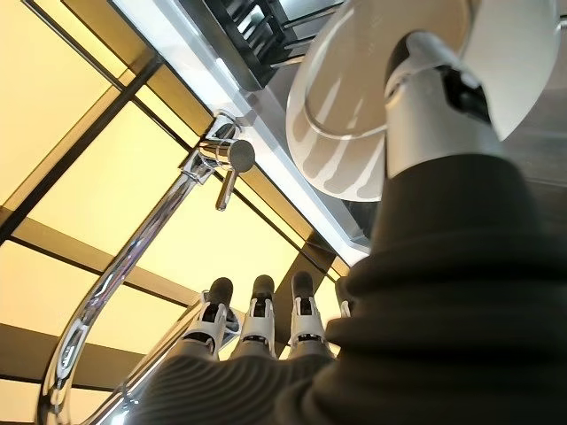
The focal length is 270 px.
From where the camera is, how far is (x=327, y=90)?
0.221 m

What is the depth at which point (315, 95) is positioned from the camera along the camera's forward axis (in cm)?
22.7

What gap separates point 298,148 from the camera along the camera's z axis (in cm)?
23.6

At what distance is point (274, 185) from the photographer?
0.532 meters

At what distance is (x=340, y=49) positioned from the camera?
21.8cm

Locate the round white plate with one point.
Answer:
(345, 133)

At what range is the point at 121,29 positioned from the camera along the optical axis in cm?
32.2

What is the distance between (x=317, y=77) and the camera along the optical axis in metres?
0.229

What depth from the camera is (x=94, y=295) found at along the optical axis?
0.322 m
